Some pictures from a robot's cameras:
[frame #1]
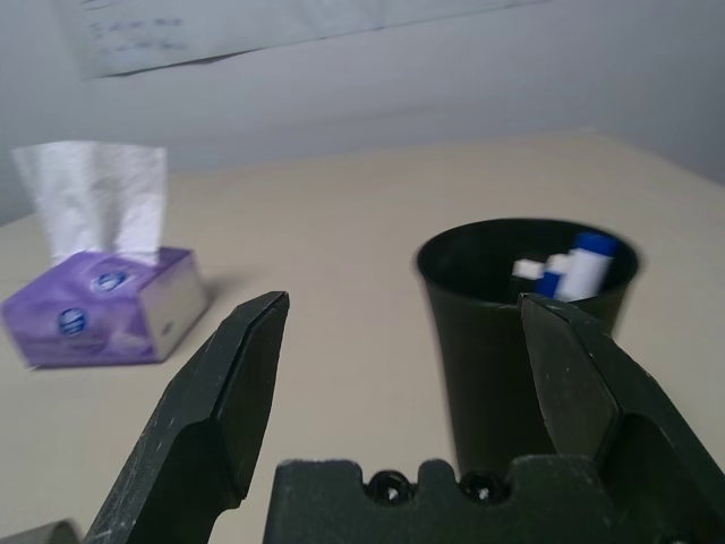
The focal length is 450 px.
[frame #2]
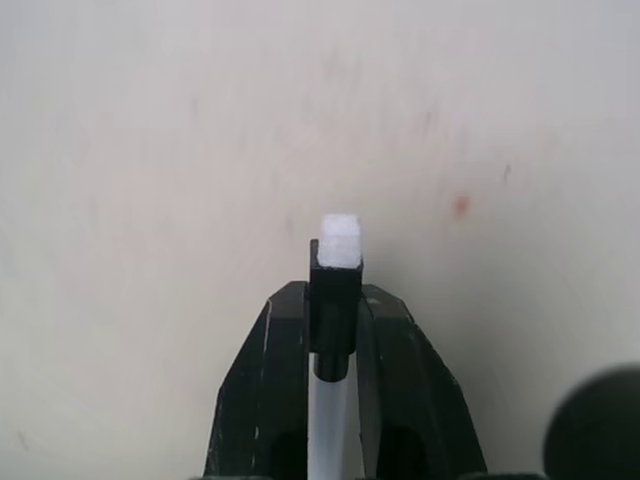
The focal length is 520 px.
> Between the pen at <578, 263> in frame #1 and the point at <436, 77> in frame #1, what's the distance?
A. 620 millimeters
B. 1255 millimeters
B
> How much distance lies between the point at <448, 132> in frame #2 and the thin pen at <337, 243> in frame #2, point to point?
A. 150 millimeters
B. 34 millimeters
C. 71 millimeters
C
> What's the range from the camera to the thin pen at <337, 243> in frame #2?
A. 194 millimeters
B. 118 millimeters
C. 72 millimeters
B
